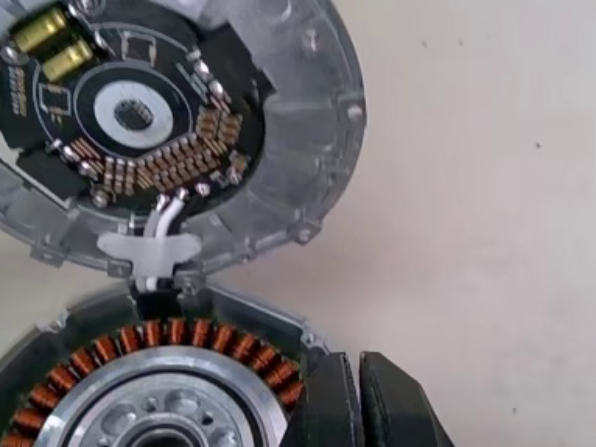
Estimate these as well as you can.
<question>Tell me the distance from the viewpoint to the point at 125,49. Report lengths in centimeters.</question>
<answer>11.8</answer>
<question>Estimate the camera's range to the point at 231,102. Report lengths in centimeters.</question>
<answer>12.6</answer>
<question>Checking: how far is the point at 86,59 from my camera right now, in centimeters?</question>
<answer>11.9</answer>
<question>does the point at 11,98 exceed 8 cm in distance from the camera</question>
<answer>yes</answer>
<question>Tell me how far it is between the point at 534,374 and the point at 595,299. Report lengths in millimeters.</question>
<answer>31</answer>
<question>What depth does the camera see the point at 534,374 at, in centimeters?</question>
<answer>16.4</answer>
